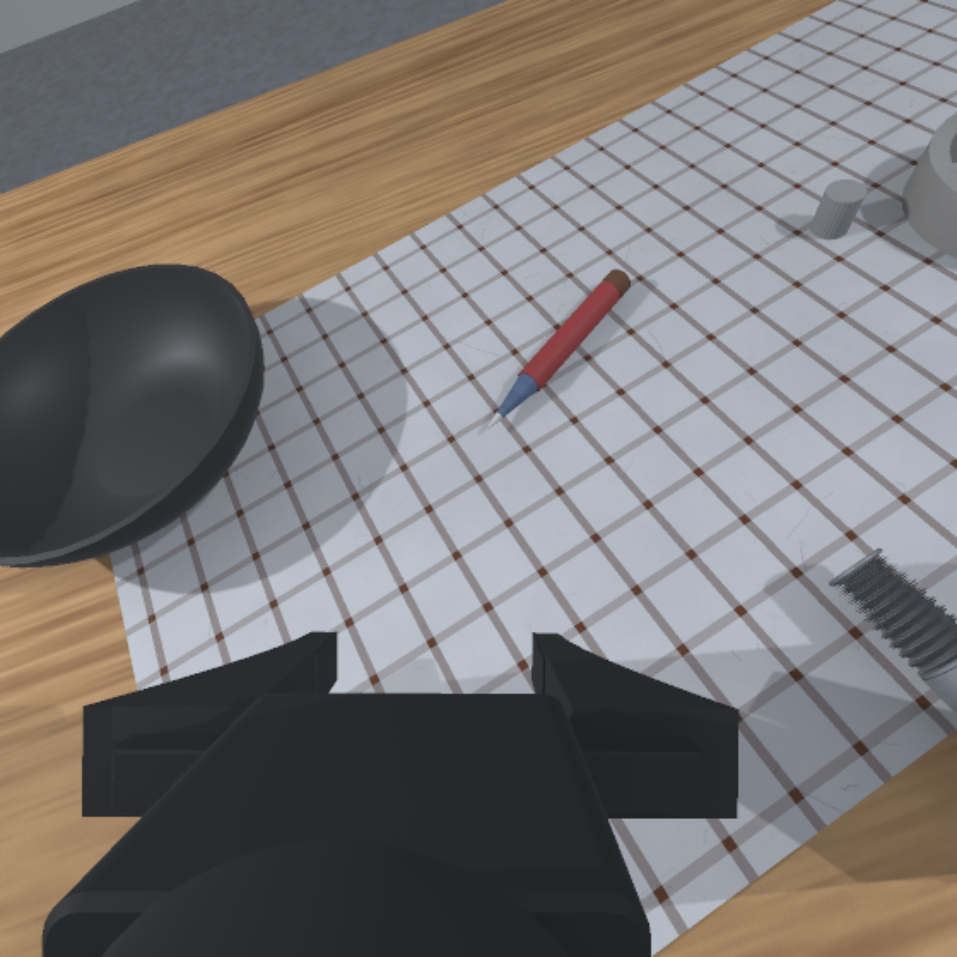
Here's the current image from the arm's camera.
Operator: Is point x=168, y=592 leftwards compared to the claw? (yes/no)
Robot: yes
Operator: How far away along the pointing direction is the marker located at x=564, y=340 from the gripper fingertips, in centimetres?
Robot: 9.7 cm
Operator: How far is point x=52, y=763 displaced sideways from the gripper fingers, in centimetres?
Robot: left: 15.5 cm
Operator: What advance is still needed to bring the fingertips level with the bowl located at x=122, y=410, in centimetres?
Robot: 14.1 cm
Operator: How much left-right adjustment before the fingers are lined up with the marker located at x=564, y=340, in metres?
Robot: right: 0.052 m
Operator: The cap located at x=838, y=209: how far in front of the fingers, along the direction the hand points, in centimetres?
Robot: 9.8 cm
